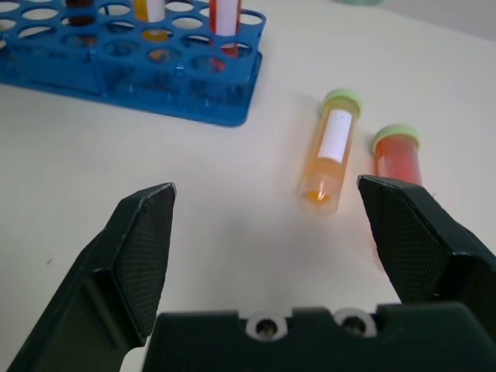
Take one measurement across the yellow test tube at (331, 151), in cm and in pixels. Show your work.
True size ≈ 2.8 cm
Opposite edges: (311, 146), (348, 155)
Size in pixels = sqrt((348 - 311)^2 + (155 - 146)^2) = 38 px
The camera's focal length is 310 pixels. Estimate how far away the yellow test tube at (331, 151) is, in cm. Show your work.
Distance from the camera = focal length * true size / size in pixels = 310 * 2.8 / 38 = 22.8 cm
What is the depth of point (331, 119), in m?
0.244
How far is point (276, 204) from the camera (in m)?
0.221
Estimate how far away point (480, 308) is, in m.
0.061
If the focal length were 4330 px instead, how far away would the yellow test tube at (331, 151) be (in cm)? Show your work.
Distance from the camera = focal length * true size / size in pixels = 4330 * 2.8 / 38 = 319.1 cm
